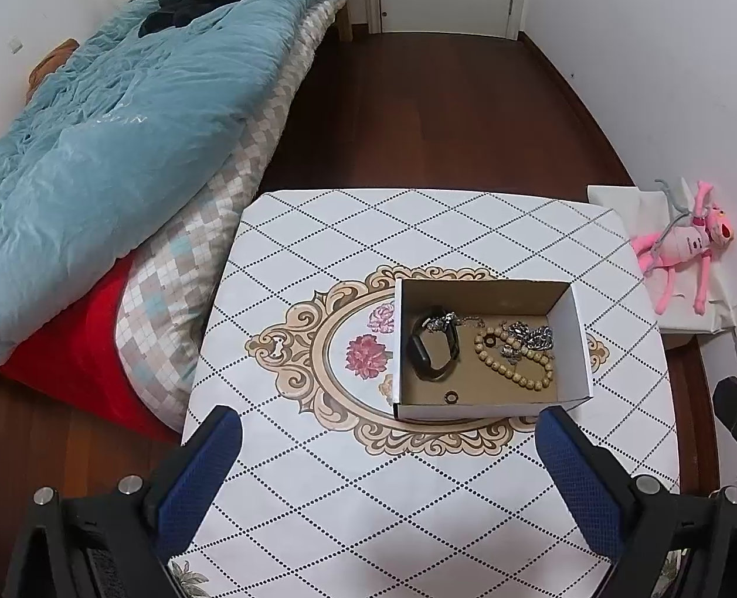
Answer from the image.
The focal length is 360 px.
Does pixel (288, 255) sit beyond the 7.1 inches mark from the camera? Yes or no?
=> yes
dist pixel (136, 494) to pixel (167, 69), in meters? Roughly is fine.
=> 0.65 meters
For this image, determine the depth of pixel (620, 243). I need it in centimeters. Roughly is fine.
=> 42 centimeters
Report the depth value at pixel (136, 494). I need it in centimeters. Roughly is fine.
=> 6 centimeters
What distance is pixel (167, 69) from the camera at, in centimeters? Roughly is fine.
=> 45 centimeters
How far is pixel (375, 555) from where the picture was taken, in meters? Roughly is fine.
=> 0.28 meters
